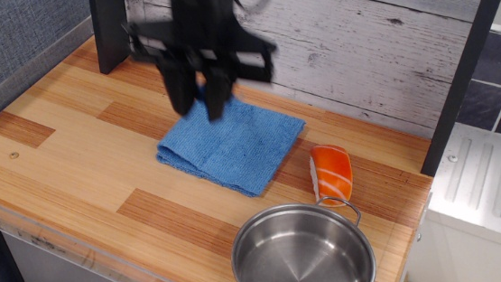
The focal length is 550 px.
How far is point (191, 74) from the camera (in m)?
0.398
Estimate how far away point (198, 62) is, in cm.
37.4
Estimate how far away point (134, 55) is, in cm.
38.5
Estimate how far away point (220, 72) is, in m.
0.362
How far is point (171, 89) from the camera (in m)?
0.386
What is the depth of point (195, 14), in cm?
33.7
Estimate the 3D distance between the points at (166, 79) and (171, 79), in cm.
0.4
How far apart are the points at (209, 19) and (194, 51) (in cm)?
2.7
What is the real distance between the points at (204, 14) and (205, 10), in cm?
0.3
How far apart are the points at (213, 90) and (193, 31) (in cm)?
4.5
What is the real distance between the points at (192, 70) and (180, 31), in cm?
3.6
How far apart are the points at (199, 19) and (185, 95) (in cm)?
6.9
